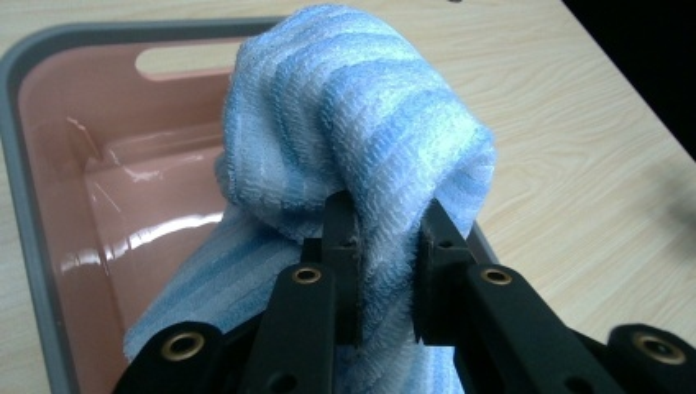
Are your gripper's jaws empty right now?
No, they're not.

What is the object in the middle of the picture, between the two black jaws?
It is a light blue striped cloth that looks like a towel.

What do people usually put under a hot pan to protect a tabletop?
A trivet.

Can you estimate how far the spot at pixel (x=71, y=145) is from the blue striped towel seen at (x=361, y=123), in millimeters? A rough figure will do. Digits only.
204

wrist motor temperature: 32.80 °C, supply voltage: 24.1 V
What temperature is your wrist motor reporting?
The wrist motor is at 32.80 °C.

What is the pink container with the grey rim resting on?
A light wood-grain table.

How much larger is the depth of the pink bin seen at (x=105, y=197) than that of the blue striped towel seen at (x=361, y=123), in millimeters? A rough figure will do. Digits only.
133

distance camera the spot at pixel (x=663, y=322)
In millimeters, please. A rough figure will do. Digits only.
351

